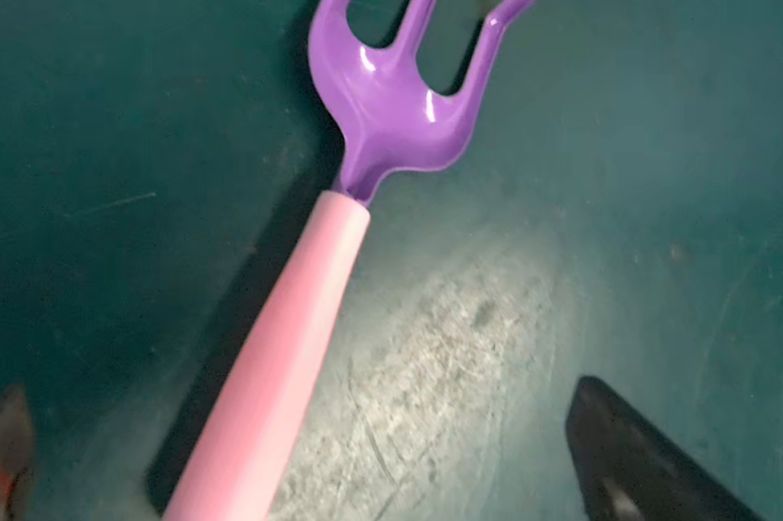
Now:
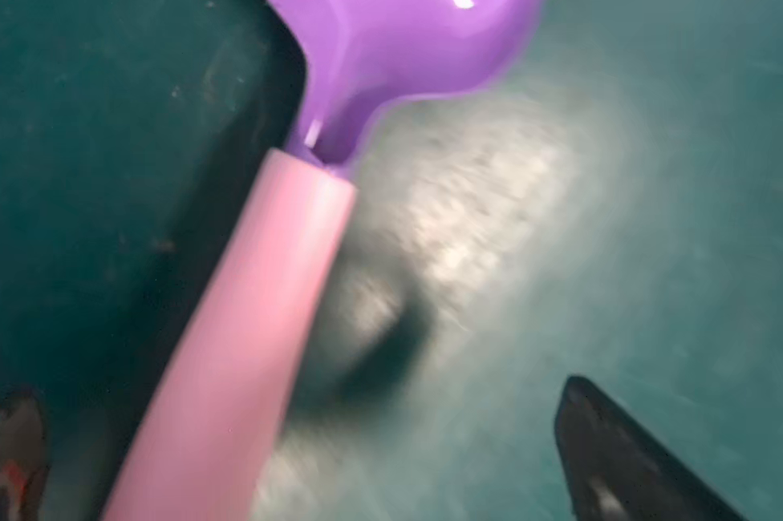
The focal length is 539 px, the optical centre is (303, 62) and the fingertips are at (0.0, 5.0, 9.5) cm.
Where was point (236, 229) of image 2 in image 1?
[303, 233]
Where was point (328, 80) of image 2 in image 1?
[356, 154]
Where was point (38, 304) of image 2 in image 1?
[174, 279]
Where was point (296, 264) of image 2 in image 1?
[338, 256]
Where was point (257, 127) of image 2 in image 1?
[310, 183]
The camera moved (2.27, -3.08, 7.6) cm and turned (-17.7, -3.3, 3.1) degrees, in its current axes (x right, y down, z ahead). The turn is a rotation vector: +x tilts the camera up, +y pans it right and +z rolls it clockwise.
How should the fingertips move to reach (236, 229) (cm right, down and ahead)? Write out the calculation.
Same point in image 1: (303, 233)
Lens distortion: small
Corrected for the turn = (303, 233) rotated by (17.7, 3.3, -3.1) degrees = (338, 60)
Shift in y = 60 - 229 = -169 px
Pixels from centre = 60 - 62 = -2 px
Depth = (focal length · move down - pixels from centre · move ahead) / shift = (539 · (-3.08) - (-2) · 7.6) / (-169) = (-1660.12 - (-15.2)) / (-169) = -1644.92 / (-169) = 9.7 cm
Right of the camera ≈ -1.2 cm
Down from the camera ≈ 2.8 cm
Offset = (right, down, depth) - fingertips = (-1.2, 2.8, 9.7) - (0.0, 5.0, 9.5) = (-1.2, -2.2, 0.2) cm
Between the fingers? no
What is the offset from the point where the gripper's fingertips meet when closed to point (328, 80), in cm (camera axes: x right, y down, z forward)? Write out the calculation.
Same point in image 1: (356, 154)
Lens distortion: small, but non-square pixels can throw off triangulation
Depth by eye ≈ 10.4 cm
Right of the camera = (x - centre x) · depth / focal length = (328 - 303) · 10.4 / 539 = 0.5 cm
Down from the camera = (y - centre y) · depth / focal length = (80 - 62) · 10.4 / 539 = 0.3 cm
Offset = (right, down, depth) - fingertips = (0.5, 0.3, 10.4) - (0.0, 5.0, 9.5) = (0.5, -4.7, 0.9) cm
Between the fingers? no
